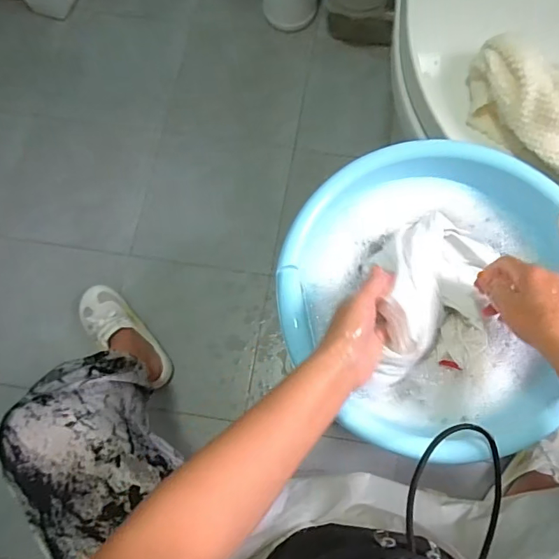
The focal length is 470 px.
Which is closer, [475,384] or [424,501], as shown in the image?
[475,384]

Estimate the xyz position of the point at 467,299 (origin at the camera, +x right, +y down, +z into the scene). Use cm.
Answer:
(21.9, 2.3, 52.7)

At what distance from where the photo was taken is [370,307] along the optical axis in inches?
16.70

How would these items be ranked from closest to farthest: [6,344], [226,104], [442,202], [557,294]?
[557,294] → [442,202] → [6,344] → [226,104]

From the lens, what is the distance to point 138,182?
1.081 m

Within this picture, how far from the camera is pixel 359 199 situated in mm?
546

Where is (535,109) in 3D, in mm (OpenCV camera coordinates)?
(274, -181, 487)

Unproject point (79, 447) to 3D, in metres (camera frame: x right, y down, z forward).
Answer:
(-0.202, 0.172, 0.491)

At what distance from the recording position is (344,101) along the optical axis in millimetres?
1079

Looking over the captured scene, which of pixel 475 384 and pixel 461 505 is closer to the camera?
pixel 475 384

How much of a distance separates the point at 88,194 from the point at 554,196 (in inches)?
37.17

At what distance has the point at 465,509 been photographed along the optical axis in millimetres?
583

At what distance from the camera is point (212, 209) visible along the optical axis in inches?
41.58

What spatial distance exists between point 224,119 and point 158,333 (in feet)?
1.660

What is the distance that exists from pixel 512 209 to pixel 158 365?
2.213 ft

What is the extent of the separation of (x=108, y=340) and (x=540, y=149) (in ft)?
2.454

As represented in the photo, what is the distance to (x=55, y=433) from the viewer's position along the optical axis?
494 millimetres

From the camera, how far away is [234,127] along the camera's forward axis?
1108 mm

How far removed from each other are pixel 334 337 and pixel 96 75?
102.0cm

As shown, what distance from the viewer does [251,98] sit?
1122 millimetres

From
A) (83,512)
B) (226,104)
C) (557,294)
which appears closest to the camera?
(557,294)

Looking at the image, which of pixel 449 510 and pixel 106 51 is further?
pixel 106 51

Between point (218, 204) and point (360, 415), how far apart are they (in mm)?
708
